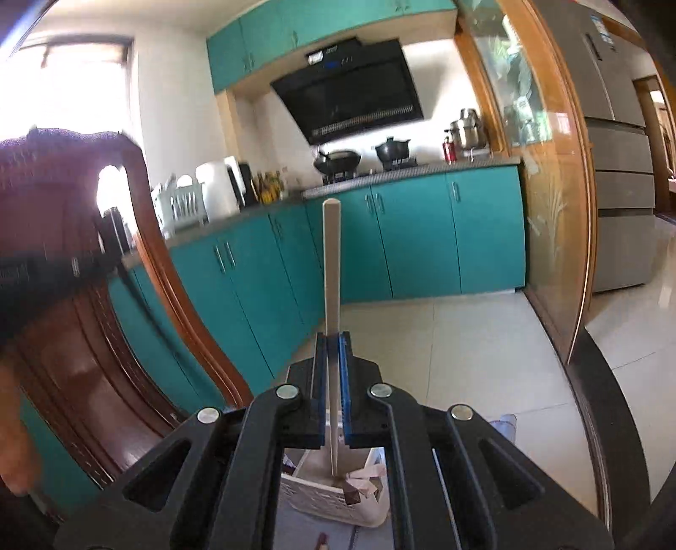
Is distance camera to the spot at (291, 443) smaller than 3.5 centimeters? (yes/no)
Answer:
No.
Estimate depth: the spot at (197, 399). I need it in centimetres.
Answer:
71.8 centimeters.
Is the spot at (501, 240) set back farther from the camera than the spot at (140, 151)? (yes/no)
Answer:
Yes.
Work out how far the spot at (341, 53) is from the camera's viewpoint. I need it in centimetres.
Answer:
120.9 centimeters.
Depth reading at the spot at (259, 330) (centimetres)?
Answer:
109.5 centimeters.
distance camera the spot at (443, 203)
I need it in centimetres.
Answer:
128.6 centimeters.
